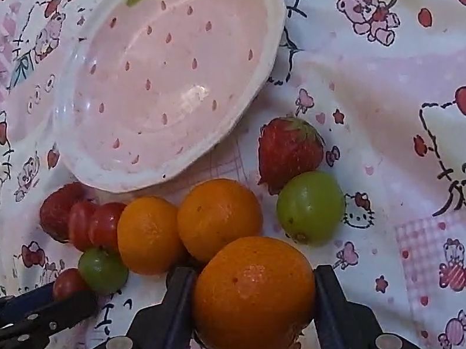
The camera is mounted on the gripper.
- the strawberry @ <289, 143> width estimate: 3.2 cm
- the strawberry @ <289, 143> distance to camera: 16.1 cm
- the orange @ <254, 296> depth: 9.8 cm
